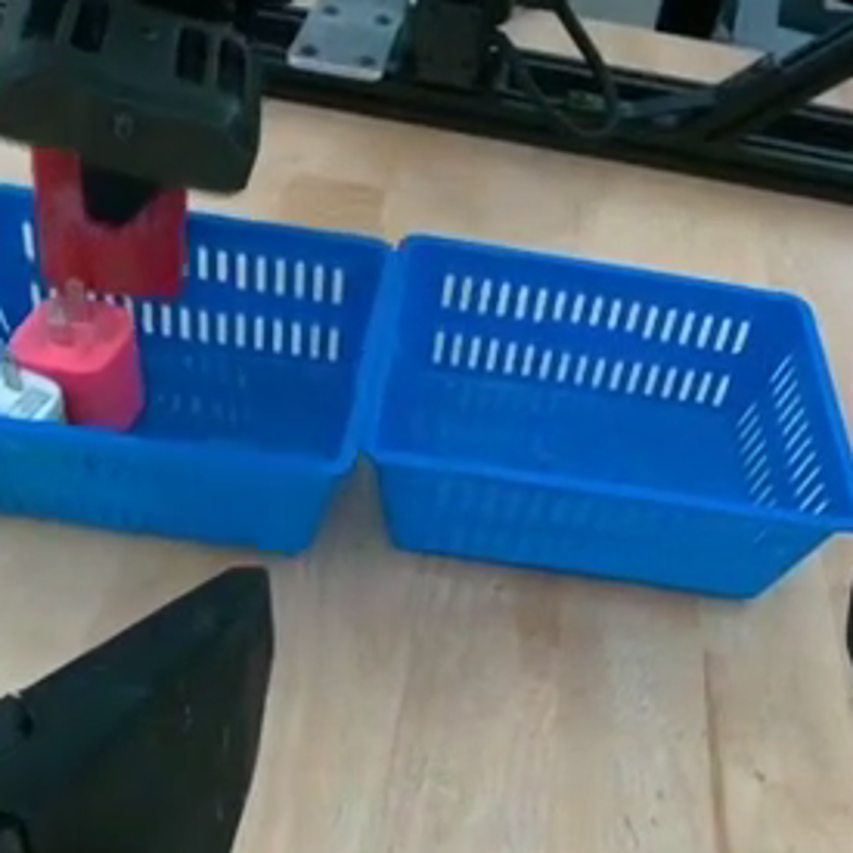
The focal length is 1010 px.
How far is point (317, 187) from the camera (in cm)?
47.6
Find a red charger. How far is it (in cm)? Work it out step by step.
Position in the image: (72, 345)
Edge pixels: (42, 306), (140, 409)
Apparent size = sqrt((140 - 42)^2 + (409 - 306)^2) = 142 px
Actual size: about 4.5 cm
Distance = focal length * actual size / apparent size = 1010 * 4.5 / 142 = 32.0 cm
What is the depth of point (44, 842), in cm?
6.1
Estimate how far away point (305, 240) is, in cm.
34.7
